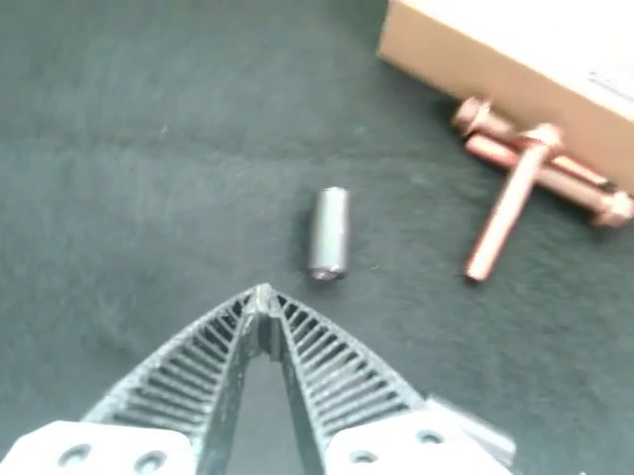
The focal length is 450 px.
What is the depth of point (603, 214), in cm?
19.8
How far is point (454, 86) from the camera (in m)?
0.217
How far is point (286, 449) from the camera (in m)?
0.165
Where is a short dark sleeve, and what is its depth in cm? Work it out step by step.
Pixel: (329, 233)
Edge pixels: (326, 279), (331, 187)
Size in pixels = sqrt((331 - 326)^2 + (279 - 187)^2) = 92 px
Physical size ≈ 4.0 cm
Distance from the camera = focal length * physical size / size in pixels = 450 * 4.0 / 92 = 19.6 cm
